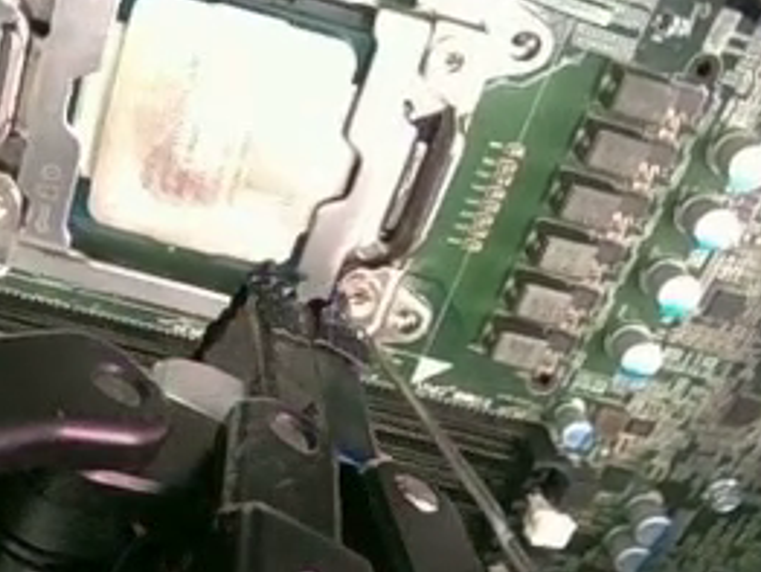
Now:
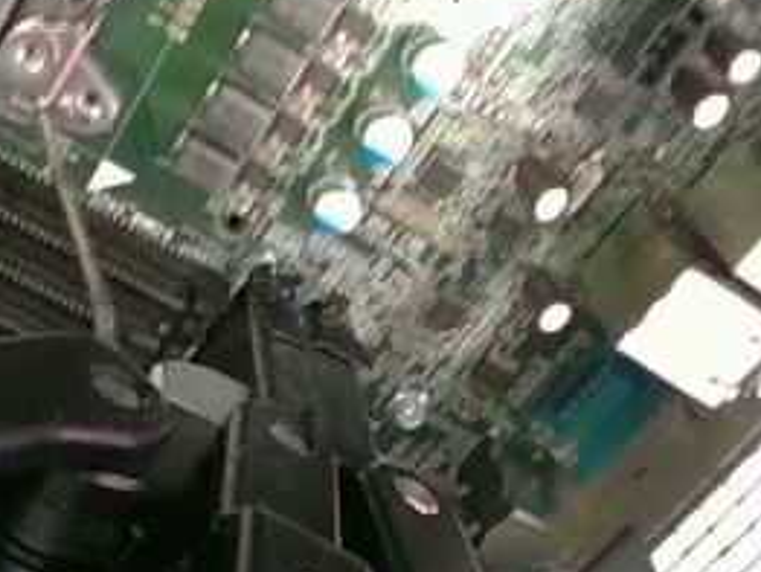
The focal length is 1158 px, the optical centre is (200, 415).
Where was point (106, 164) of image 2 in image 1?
[424, 360]
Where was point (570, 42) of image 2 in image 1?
out of view
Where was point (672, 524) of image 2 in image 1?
out of view
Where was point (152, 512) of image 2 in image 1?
on the gripper
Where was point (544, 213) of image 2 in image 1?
out of view
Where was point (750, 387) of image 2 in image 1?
out of view
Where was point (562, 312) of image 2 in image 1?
out of view
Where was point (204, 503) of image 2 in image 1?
on the gripper
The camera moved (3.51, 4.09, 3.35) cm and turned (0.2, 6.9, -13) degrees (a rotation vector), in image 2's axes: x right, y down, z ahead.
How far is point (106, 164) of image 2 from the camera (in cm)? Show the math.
Match in image 1: (424, 360)
Lens distortion: small
Corrected for the turn = (424, 360) rotated by (-0.2, -6.9, 13) degrees = (289, 400)
Disparity in y = 400 - 164 = 236 px
Pixels from centre = 400 - 415 = -15 px
Depth = (focal length * move down - pixels from centre * move ahead) / disparity = (1158 * 4.09 - (-15) * 3.35) / 236 = (4736.22 - (-50.25)) / 236 = 4786.47 / 236 = 20.3 cm
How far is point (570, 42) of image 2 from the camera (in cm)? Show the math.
Match in image 1: out of view, so can't triangulate
Depth ~ 18.7 cm
